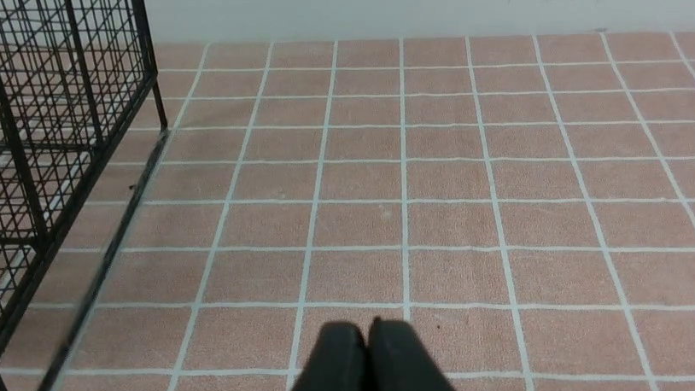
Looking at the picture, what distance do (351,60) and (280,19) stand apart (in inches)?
2.71

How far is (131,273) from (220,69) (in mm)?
229

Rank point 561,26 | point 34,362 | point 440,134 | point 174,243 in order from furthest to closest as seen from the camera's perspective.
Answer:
point 561,26, point 440,134, point 174,243, point 34,362

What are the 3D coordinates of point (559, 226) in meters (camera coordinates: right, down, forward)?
(0.109, 0.016, 0.400)

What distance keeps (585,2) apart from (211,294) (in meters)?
0.366

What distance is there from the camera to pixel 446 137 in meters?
0.478

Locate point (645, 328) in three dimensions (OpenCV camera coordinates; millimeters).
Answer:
(129, 58, 340)

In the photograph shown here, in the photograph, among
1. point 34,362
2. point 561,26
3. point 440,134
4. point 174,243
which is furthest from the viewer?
point 561,26

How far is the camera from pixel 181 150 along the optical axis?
19.32 inches

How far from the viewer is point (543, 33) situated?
590 millimetres

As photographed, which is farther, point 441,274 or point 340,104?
point 340,104

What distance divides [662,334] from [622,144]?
0.153 m

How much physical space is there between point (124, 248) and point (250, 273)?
0.077 metres

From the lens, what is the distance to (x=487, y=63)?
0.556 meters

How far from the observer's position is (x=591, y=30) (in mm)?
587

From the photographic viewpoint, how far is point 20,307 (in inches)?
12.41

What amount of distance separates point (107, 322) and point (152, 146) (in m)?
0.157

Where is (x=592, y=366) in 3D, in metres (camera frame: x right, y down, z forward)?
(0.101, 0.071, 0.325)

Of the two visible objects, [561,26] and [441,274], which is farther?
[561,26]

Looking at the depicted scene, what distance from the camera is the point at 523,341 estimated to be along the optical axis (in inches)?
13.31

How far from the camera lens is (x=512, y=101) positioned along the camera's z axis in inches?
20.03

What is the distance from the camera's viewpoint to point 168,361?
1.131ft

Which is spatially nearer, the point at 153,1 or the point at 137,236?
the point at 137,236
